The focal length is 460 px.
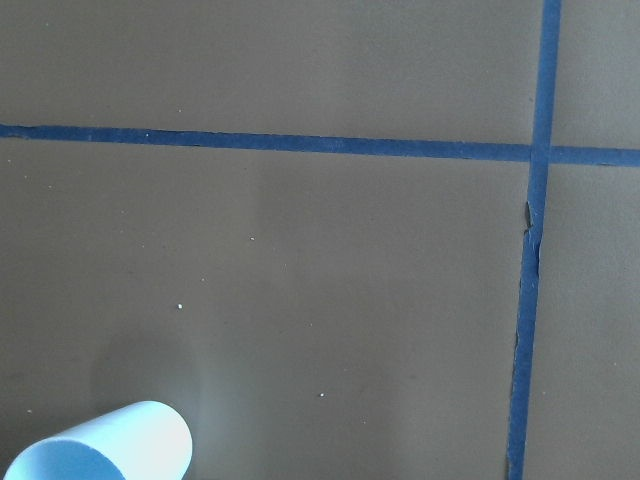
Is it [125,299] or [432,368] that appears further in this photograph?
[125,299]

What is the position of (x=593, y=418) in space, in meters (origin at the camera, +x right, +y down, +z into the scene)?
(0.158, 0.104, 0.267)

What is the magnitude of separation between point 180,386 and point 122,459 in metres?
0.078

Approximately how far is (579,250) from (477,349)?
0.082 meters

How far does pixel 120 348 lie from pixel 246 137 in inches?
6.44

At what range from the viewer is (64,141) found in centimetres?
31.4

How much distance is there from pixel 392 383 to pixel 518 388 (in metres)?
0.073

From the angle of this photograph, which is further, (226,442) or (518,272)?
(226,442)

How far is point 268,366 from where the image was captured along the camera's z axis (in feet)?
0.965

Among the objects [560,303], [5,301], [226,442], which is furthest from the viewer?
[5,301]

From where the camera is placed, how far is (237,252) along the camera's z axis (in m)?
0.297

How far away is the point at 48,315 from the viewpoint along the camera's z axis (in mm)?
317

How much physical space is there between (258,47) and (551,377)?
26.8 cm

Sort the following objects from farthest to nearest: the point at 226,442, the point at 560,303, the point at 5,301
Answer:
the point at 5,301 > the point at 226,442 > the point at 560,303

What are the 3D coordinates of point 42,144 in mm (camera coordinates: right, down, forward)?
(-191, -64, 316)

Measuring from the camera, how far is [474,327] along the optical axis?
0.904 feet

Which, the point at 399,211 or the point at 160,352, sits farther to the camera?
the point at 160,352

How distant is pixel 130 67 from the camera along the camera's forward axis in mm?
306

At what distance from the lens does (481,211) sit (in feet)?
0.900

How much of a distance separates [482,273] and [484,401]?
0.250 ft

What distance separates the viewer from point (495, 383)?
0.274 meters

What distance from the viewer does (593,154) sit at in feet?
0.870

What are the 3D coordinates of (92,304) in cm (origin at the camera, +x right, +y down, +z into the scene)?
(-15.4, 4.5, 31.2)
